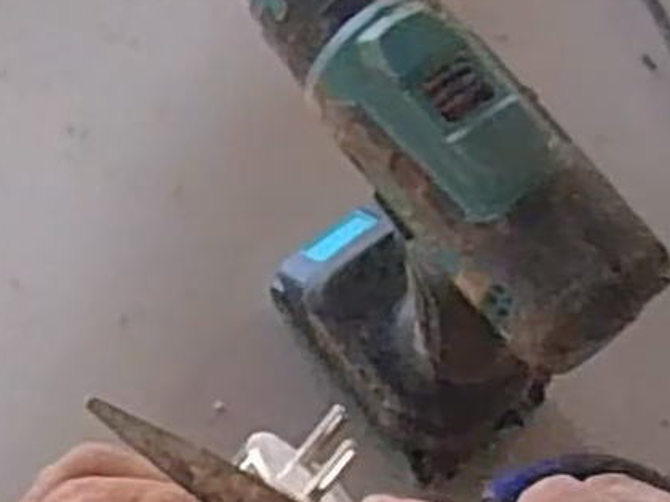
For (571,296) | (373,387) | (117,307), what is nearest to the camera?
(571,296)

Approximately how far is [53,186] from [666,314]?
0.290 metres

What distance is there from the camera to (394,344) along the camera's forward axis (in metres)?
0.457

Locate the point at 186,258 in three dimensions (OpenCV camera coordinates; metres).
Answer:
(-0.068, 0.003, 0.544)

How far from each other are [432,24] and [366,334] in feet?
0.546

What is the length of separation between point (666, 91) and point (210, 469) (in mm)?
380

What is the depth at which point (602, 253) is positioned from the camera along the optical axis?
0.304 metres

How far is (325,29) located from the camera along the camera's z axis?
33.9 centimetres

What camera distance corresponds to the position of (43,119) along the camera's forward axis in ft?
1.853

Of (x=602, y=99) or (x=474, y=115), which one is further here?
(x=602, y=99)

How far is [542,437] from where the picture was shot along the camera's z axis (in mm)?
499

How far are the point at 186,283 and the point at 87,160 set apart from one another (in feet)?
0.255

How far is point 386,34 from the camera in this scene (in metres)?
0.324

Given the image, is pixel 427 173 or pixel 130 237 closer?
pixel 427 173

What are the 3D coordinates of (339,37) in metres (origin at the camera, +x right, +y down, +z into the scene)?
(0.001, -0.062, 0.335)

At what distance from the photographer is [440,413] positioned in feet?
1.520

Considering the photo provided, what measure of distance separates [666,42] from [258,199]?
0.732 feet

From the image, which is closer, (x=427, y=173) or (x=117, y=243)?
(x=427, y=173)

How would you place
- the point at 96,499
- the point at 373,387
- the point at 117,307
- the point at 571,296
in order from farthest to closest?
the point at 117,307 → the point at 373,387 → the point at 571,296 → the point at 96,499

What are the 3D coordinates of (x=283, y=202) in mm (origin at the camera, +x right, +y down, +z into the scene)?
(-24, -23, 546)

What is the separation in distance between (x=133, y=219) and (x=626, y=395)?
237 millimetres

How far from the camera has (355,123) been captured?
33.3 cm

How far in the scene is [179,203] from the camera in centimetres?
55.0
